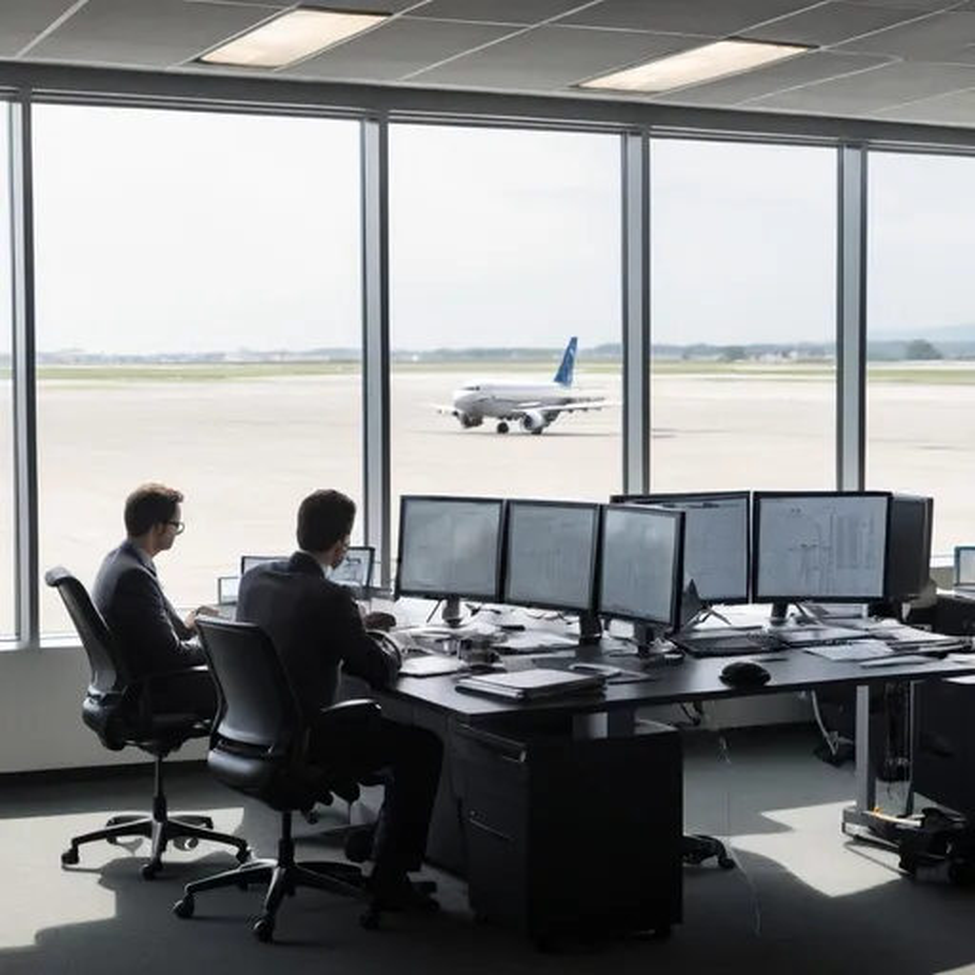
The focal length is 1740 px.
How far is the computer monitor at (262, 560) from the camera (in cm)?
687.7
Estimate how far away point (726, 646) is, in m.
5.99
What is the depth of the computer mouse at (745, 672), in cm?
532.4
